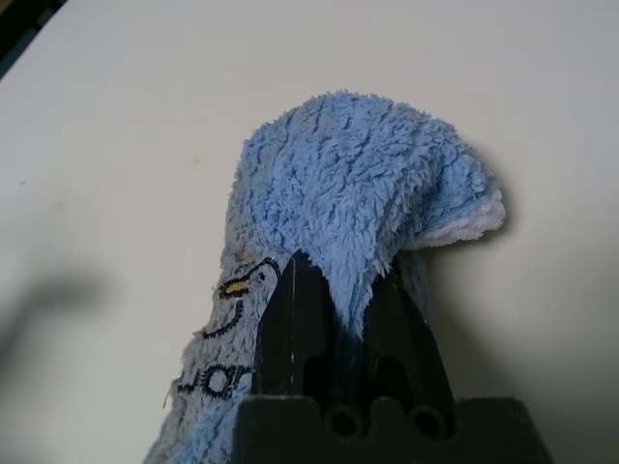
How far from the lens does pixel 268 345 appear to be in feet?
0.266

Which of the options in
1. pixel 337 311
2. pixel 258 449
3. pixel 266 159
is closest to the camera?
pixel 258 449

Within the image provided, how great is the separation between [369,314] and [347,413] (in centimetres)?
2.8

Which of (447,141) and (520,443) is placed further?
(447,141)

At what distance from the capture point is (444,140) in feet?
0.351

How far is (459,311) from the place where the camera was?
124 millimetres

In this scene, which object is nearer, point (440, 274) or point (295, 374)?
point (295, 374)

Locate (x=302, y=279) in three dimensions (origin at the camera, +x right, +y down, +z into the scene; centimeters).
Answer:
(0.0, 1.2, 9.5)

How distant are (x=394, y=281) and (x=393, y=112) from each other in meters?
0.049

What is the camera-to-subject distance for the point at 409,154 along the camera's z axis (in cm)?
10.4

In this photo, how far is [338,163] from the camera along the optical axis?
10.6 cm

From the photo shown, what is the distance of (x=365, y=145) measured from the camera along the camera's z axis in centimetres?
10.6

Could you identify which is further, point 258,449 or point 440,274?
point 440,274

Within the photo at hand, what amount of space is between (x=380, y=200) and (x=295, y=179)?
0.028m

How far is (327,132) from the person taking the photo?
113mm

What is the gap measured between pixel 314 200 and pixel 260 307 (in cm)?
3.4

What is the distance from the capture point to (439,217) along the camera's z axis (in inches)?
4.40

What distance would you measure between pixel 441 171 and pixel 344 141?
29 mm

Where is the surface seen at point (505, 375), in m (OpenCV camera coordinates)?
(0.059, 0.042, 0.111)

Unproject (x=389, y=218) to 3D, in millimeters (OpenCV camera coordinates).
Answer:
(22, -3, 99)

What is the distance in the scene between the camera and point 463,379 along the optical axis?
0.115 m

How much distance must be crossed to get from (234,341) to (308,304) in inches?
1.21

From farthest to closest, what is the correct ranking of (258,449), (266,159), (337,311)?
(266,159) > (337,311) > (258,449)
